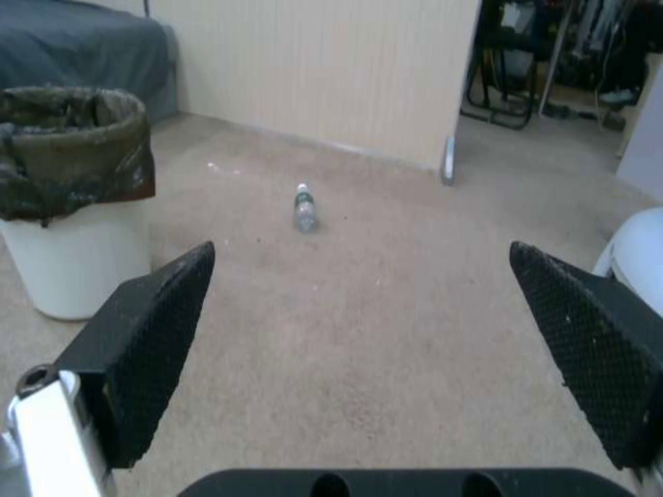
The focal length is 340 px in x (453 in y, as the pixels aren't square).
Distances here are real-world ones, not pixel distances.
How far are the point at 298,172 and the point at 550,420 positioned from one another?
0.933 m

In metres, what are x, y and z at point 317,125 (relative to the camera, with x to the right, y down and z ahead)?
(-0.072, -0.429, 1.573)

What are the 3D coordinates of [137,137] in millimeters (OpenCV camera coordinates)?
(-323, -137, 554)

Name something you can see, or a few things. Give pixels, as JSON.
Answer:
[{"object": "clear bottle", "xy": [304, 208]}]

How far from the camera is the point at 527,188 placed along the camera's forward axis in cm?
142.4

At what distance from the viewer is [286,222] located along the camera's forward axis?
0.953 metres

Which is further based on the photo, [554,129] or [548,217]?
[554,129]

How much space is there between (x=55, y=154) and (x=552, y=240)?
1252 mm

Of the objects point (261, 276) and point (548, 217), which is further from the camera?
point (548, 217)

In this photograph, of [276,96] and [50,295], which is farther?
[276,96]

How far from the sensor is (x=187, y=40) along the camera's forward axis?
1.558 meters

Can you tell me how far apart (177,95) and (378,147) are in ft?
3.213

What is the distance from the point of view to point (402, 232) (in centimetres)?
99.1

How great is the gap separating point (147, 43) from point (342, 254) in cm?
107.3

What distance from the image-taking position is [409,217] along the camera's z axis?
42.36 inches

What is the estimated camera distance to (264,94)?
1.576 m

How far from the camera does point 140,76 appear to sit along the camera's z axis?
4.274ft

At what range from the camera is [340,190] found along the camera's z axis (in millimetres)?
1161
